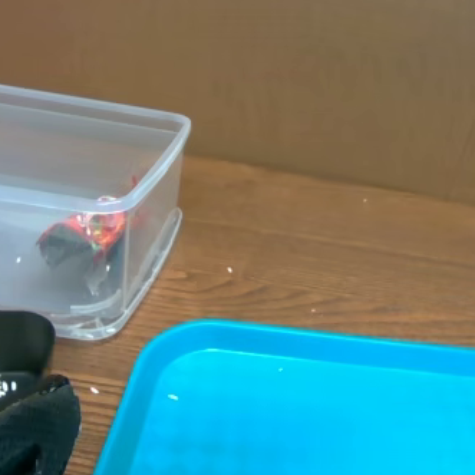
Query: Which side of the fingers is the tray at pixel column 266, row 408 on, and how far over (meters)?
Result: 0.022 to the left
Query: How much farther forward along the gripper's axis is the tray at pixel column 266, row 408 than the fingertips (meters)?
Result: 0.144
